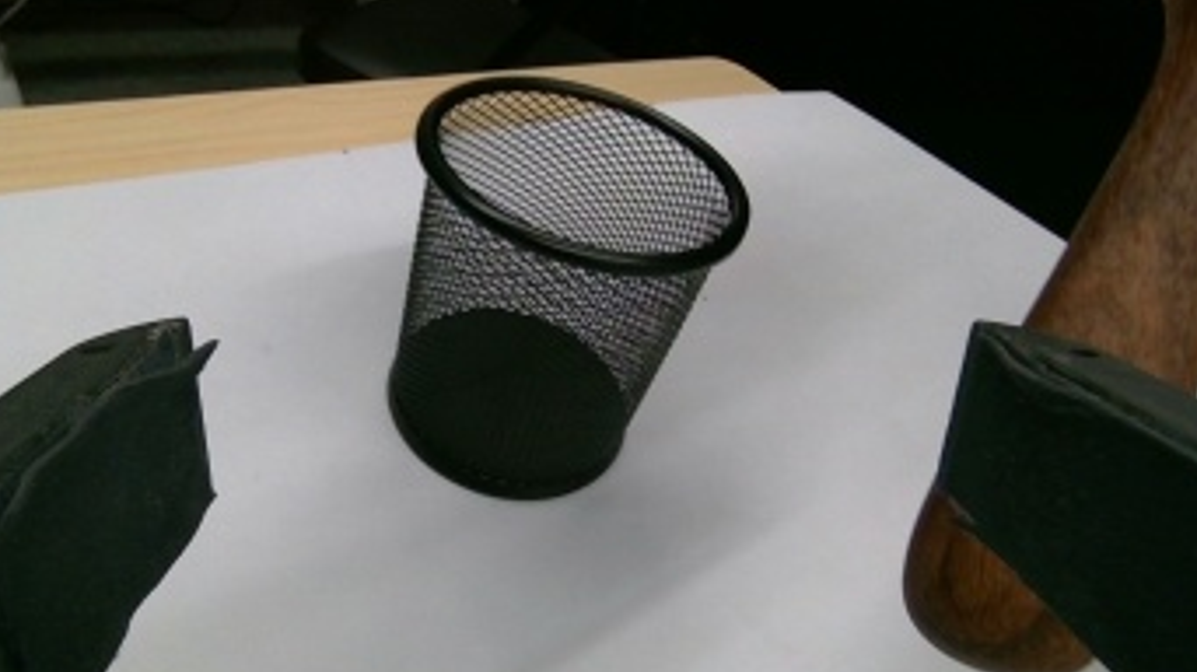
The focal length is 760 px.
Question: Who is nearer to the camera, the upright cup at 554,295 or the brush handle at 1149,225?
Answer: The brush handle

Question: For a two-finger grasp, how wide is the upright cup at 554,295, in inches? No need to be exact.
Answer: 3 inches

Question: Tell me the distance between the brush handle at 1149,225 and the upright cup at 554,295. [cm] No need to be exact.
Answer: 11 centimetres

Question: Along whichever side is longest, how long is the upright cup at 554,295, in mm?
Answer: 127 millimetres

